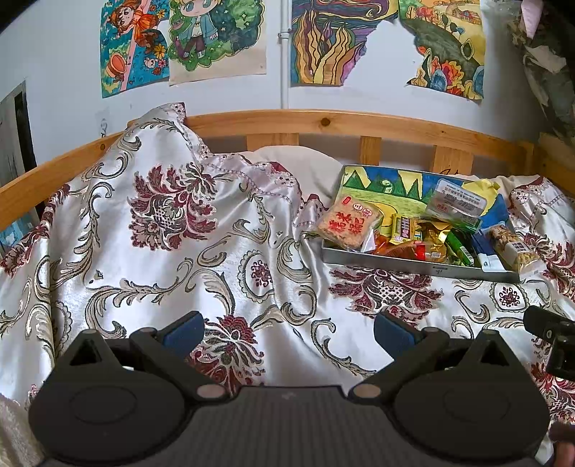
distance camera to the patterned bedspread seen at (173, 258):
35.1 centimetres
straight-line distance the patterned bedspread seen at (173, 258) to the spot at pixel (193, 49):
54.3 centimetres
the spot at pixel (396, 95) depth:
54.4 centimetres
